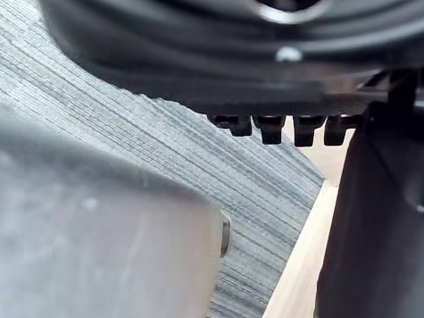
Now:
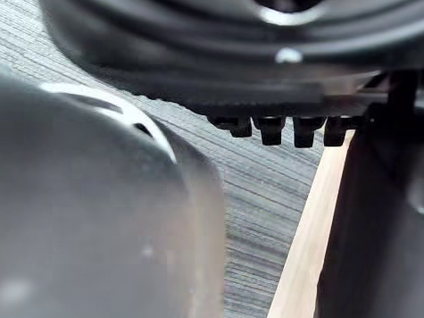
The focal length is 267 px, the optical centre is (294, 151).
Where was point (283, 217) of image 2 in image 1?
[265, 264]
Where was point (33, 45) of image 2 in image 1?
[25, 33]
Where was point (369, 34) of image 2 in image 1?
moved
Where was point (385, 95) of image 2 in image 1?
on the gripper
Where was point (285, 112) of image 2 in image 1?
on the gripper
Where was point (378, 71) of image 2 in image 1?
on the gripper
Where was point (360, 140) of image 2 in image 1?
on the gripper
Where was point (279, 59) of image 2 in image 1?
moved
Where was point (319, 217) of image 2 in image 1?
[305, 269]
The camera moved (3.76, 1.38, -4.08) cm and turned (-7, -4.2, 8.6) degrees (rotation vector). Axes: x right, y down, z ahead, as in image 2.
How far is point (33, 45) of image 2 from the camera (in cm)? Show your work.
Same point in image 1: (25, 33)
Lens distortion: too large to triangulate
Depth by eye ≈ 45.1 cm
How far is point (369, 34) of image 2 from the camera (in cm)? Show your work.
Same point in image 1: it moved, so can't triangulate
Depth by eye ≈ 4.9 cm
